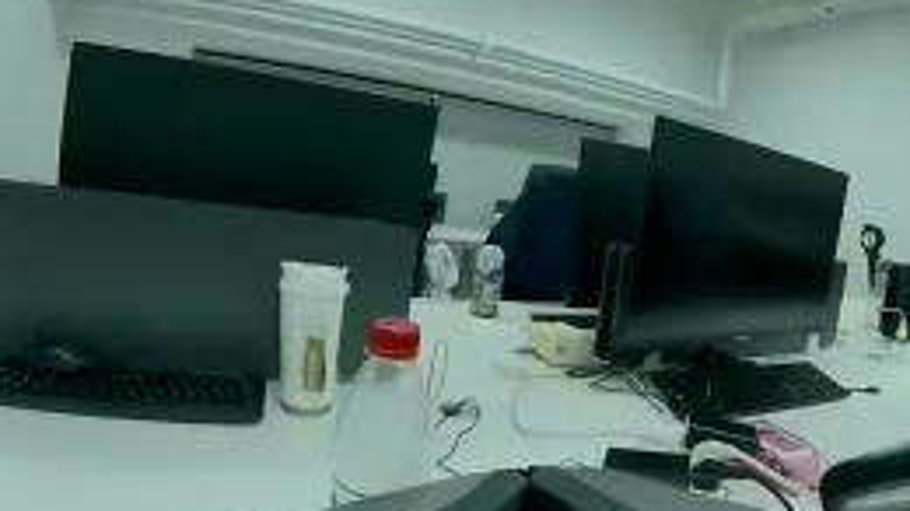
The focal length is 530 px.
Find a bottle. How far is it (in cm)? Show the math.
Location: (386, 411)
Edges: (341, 406), (428, 406)
Span in the image = 428 - 341 = 87 px
Physical span ≈ 5.3 cm
Depth = focal length * physical span / span in the image = 530 * 5.3 / 87 = 32.3 cm
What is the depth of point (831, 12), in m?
3.592
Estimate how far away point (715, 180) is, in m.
0.844
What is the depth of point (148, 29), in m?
2.665
